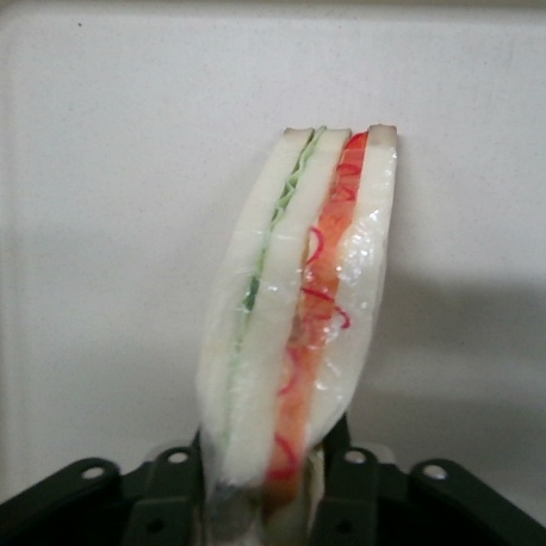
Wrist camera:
Is the gripper to the left of the tray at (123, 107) in the image? no
What distance is the tray from the camera at? (in centimeters) Just the number. 20.0
Homework: in the wrist camera image, how far above or below the gripper axis is the tray? (in centimeters) Just the number. Positive means down. -11.6
